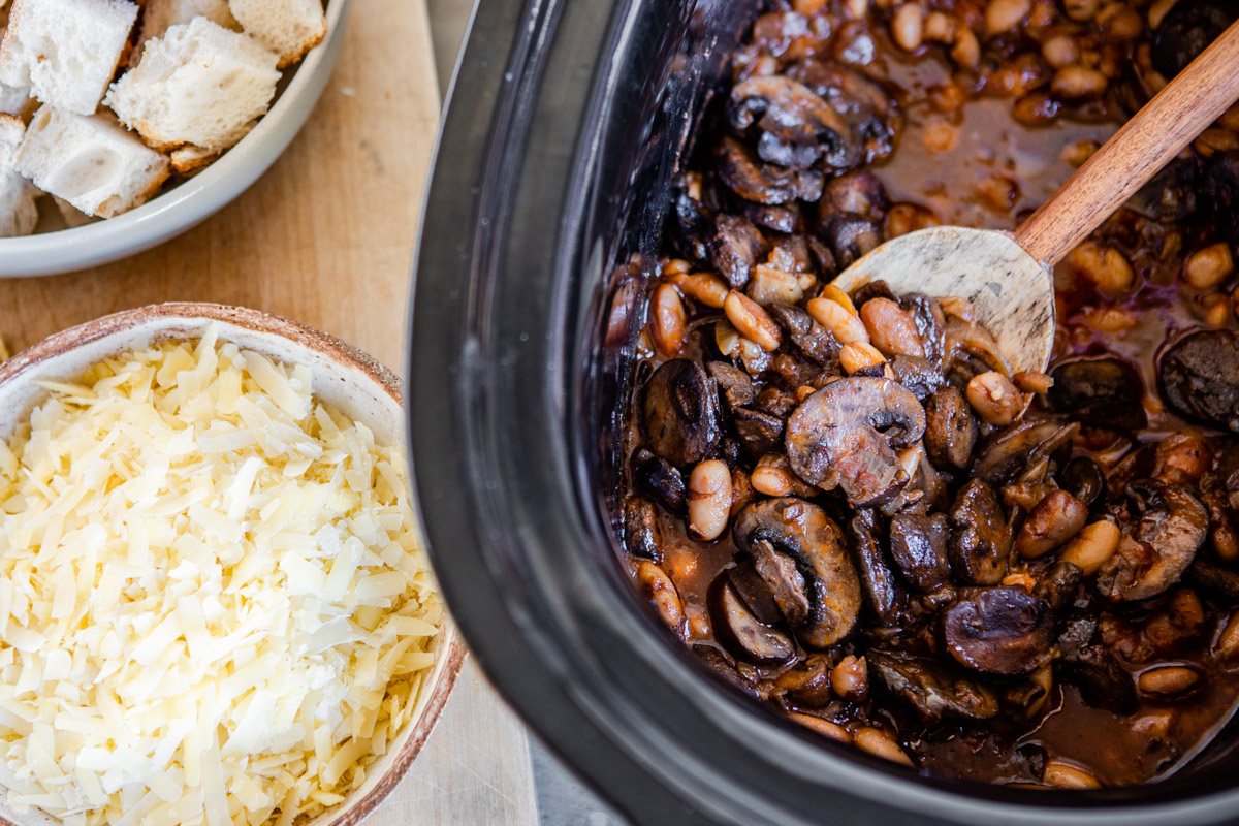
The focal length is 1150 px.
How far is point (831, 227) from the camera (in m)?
0.318
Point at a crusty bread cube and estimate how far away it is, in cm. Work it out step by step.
Pixel: (196, 87)
Edges: (113, 109), (274, 66)
Apparent span = sqrt((274 - 113)**2 + (109 - 66)**2) = 167 px
Actual span ~ 4.3 cm
Depth = focal length * actual span / apparent span = 1150 * 4.3 / 167 = 29.6 cm
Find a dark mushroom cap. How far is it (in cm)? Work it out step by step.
Pixel: (809, 561)
Edges: (767, 499), (849, 632)
Apparent span = sqrt((849 - 767)**2 + (632 - 499)**2) = 156 px
Actual span ~ 3.7 cm
Depth = focal length * actual span / apparent span = 1150 * 3.7 / 156 = 27.3 cm
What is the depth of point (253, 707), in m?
0.260
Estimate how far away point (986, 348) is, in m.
0.312
